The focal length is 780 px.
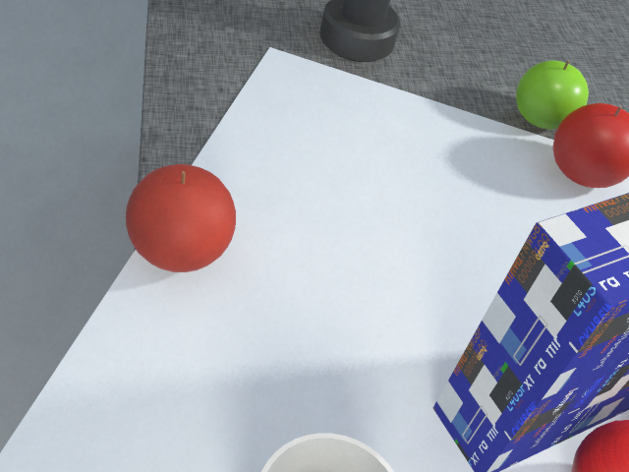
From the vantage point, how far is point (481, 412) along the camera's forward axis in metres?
0.51

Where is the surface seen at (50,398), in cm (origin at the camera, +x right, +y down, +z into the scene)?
(-17.7, 10.9, 51.6)

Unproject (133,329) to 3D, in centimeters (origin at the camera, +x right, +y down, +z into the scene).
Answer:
(-13.2, 6.8, 56.2)

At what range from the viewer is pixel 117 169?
1.59 meters

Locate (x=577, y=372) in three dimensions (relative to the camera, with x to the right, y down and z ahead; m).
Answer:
(0.147, 0.076, 0.438)

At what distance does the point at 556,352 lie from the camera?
0.42 m

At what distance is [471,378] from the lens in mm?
504

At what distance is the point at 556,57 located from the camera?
0.89 m

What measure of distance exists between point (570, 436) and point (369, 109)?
0.37 metres

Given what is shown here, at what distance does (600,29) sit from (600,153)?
0.32 m

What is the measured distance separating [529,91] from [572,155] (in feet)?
0.30

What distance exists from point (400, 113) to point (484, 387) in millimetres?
358

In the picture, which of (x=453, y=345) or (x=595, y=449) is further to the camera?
(x=453, y=345)

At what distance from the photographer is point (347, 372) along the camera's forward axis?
568 mm

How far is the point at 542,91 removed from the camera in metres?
0.76

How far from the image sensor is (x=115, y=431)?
20.03 inches

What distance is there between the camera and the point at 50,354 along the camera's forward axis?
128.9 cm

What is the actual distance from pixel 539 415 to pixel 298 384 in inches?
6.64

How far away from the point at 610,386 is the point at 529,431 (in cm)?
6.3
